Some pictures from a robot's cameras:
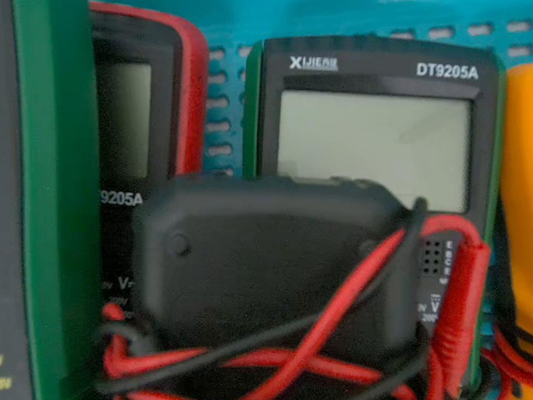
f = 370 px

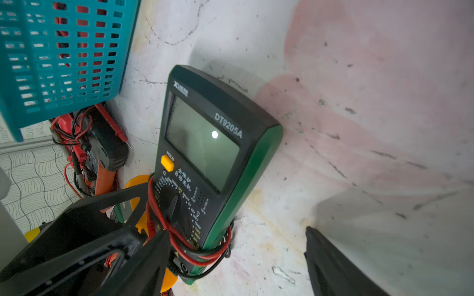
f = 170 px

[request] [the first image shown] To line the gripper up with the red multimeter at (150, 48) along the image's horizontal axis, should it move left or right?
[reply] Left.
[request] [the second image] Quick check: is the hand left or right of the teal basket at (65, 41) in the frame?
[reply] Right.
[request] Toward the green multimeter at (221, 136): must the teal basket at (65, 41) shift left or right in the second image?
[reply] Right.
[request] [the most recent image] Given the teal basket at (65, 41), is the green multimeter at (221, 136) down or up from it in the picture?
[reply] Down.
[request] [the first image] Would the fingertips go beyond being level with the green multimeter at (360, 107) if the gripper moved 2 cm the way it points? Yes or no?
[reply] No.
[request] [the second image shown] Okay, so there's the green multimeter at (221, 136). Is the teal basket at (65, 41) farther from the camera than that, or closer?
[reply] Farther.
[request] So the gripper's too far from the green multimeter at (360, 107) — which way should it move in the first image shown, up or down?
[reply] Up.
